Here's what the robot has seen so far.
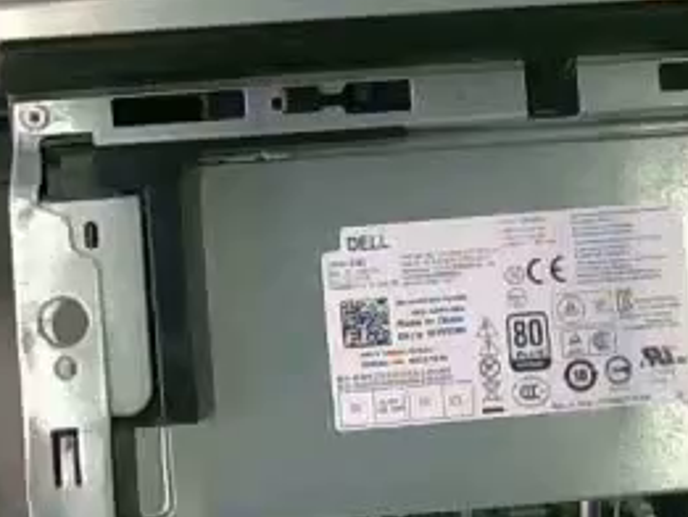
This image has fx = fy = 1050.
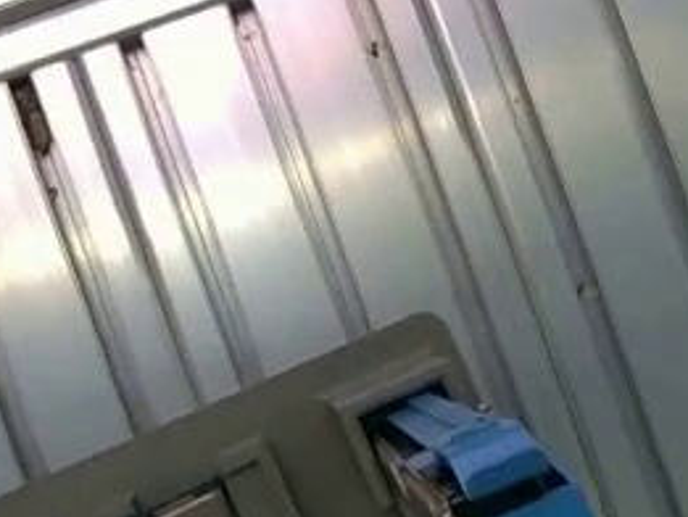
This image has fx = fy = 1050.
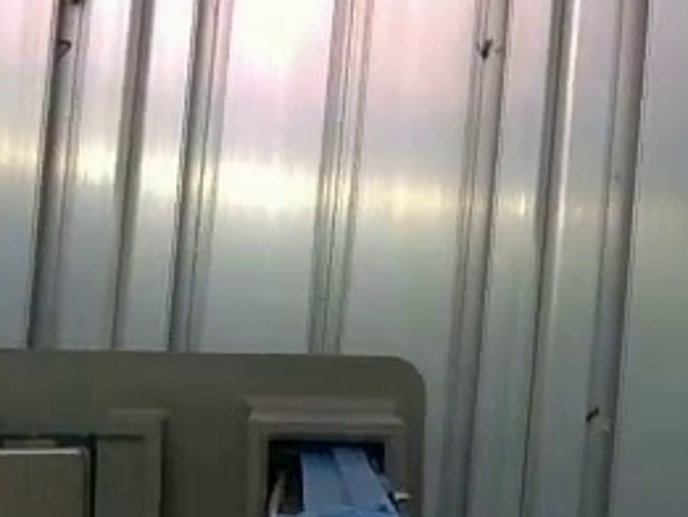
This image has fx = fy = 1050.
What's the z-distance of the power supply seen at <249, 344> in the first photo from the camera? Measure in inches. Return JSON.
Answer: {"result_in": 8.5}
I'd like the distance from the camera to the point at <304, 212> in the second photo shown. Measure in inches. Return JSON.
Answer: {"result_in": 14.2}
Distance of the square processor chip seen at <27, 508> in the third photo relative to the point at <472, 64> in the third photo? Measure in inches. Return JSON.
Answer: {"result_in": 6.9}
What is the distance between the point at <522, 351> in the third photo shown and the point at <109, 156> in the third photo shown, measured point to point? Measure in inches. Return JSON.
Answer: {"result_in": 5.1}
